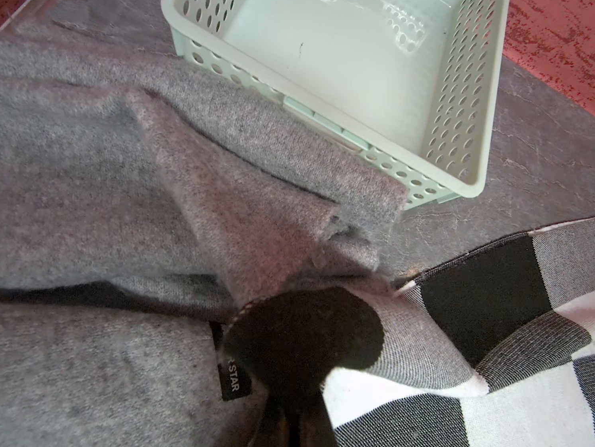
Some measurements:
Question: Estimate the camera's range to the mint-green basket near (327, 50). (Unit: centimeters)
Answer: 30.0

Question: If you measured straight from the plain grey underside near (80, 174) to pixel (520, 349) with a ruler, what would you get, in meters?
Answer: 0.407

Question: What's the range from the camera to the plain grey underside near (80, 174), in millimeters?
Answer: 173

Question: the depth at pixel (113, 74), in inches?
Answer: 6.7

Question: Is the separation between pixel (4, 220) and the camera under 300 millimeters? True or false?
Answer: true

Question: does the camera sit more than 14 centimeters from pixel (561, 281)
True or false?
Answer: true

